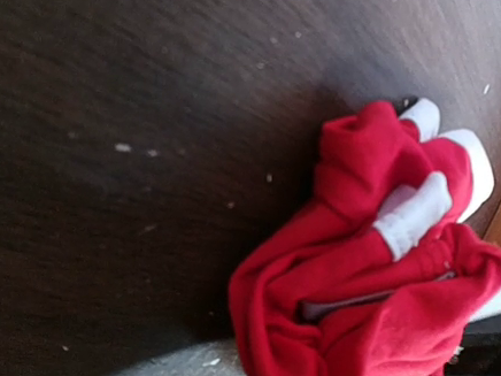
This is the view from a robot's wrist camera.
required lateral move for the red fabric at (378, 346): right
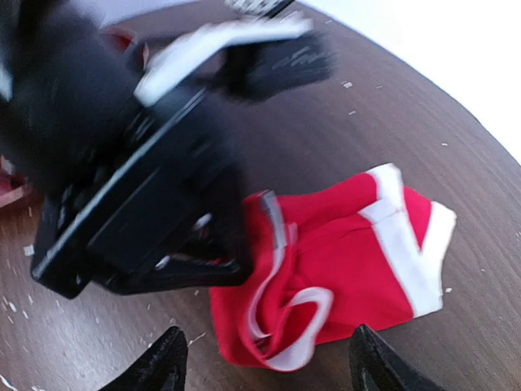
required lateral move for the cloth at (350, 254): right
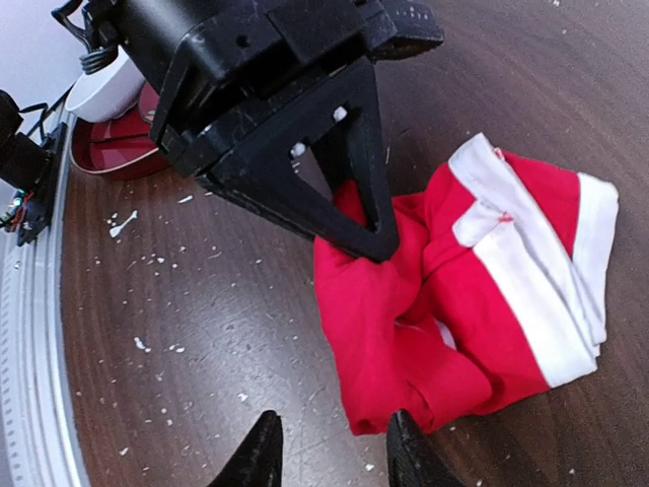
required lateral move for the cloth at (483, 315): right
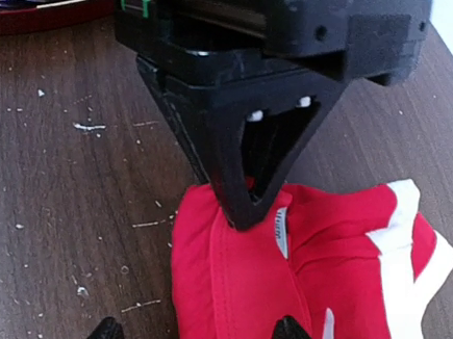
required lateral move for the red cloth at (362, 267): right
